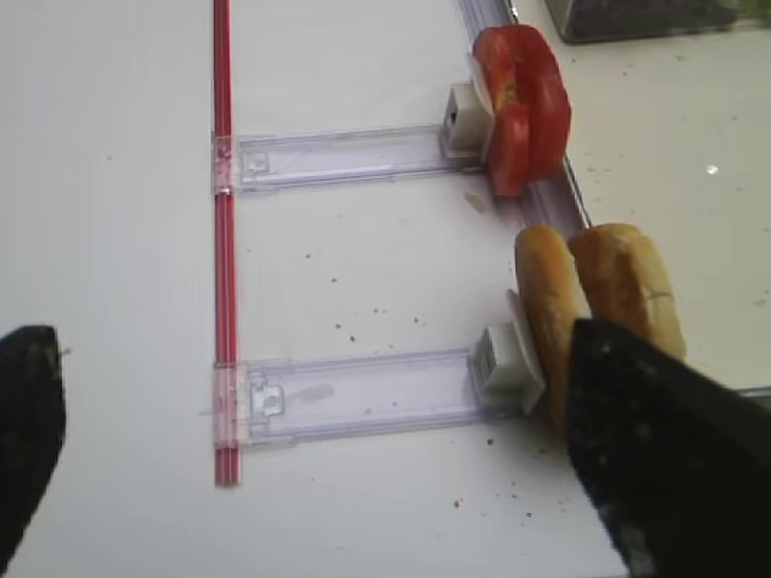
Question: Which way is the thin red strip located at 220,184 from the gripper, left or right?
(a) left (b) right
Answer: (a) left

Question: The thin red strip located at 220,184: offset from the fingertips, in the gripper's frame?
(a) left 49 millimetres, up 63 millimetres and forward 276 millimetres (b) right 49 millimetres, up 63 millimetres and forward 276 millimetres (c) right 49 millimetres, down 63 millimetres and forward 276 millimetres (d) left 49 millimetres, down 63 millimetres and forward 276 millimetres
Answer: (d) left 49 millimetres, down 63 millimetres and forward 276 millimetres

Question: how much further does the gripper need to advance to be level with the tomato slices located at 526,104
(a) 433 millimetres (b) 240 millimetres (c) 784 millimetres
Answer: (b) 240 millimetres

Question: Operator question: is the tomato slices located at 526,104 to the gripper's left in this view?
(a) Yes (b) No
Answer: (b) No

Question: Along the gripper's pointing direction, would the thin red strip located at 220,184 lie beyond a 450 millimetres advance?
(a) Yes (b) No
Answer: (b) No

